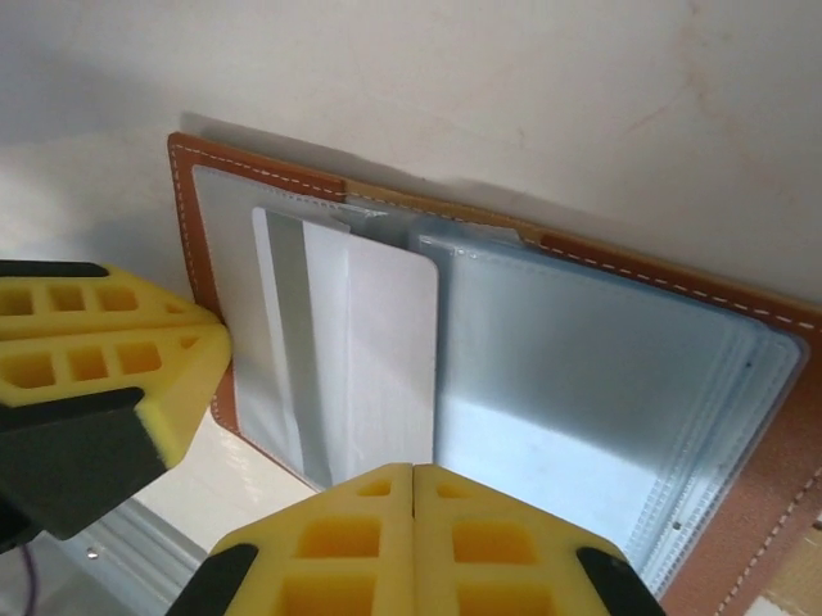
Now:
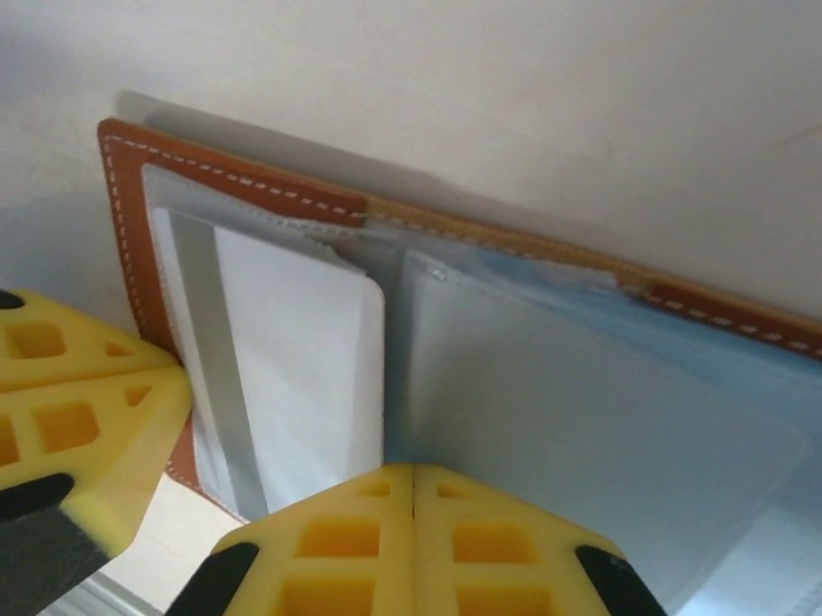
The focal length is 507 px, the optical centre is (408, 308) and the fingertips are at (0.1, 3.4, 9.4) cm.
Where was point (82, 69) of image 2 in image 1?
[158, 98]
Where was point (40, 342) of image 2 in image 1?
[120, 300]
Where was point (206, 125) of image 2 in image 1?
[243, 135]
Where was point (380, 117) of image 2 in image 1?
[365, 122]
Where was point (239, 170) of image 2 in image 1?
[260, 164]
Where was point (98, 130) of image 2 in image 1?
[167, 141]
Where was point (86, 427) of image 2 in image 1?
[152, 360]
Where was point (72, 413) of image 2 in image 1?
[143, 350]
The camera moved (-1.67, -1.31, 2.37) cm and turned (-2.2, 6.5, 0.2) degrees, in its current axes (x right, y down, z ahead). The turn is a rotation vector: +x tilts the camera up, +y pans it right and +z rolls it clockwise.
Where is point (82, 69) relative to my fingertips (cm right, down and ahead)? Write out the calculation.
Match in image 1: (158, 98)
Lens distortion: small
Corrected for the turn = (158, 98) rotated by (2.2, -6.5, -0.2) degrees = (76, 61)
Shift in y = 61 - 69 = -8 px, too small to triangulate
Depth by eye ≈ 9.8 cm
Right of the camera = (x - centre x) * depth / focal length = (82 - 408) * 9.8 / 507 = -6.3 cm
Down from the camera = (y - centre y) * depth / focal length = (69 - 308) * 9.8 / 507 = -4.6 cm
Offset = (right, down, depth) - fingertips = (-6.3, -4.6, 9.8) - (0.1, 3.4, 9.4) = (-6.4, -8.0, 0.4) cm
Would the fingertips close on that exact spot? no
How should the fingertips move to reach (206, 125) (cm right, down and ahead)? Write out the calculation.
Match in image 1: (243, 135)
Lens distortion: small
Corrected for the turn = (243, 135) rotated by (2.2, -6.5, -0.2) degrees = (173, 105)
Shift in x = 173 - 206 = -33 px
Pixels from centre = 173 - 408 = -235 px
Depth = (focal length * move right - pixels from centre * move ahead) / shift = (507 * (-1.67) - (-235) * 2.37) / (-33) = (-846.69 - (-556.95)) / (-33) = -289.74 / (-33) = 8.8 cm
Right of the camera = (x - centre x) * depth / focal length = (206 - 408) * 8.8 / 507 = -3.5 cm
Down from the camera = (y - centre y) * depth / focal length = (125 - 308) * 8.8 / 507 = -3.2 cm
Offset = (right, down, depth) - fingertips = (-3.5, -3.2, 8.8) - (0.1, 3.4, 9.4) = (-3.6, -6.6, -0.6) cm
Would the fingertips close on that exact spot? no
